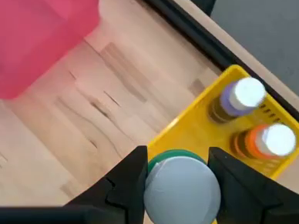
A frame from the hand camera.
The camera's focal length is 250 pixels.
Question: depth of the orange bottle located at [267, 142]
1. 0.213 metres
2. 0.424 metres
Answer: 1.

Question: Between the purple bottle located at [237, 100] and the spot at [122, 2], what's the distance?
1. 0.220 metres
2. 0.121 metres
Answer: 1.

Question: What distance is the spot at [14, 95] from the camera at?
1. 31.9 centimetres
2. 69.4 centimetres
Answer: 1.

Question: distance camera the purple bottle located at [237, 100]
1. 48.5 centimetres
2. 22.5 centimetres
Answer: 2.

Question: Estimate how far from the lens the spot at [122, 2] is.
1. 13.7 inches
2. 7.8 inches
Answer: 1.

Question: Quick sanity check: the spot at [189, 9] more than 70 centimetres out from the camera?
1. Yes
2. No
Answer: 2.

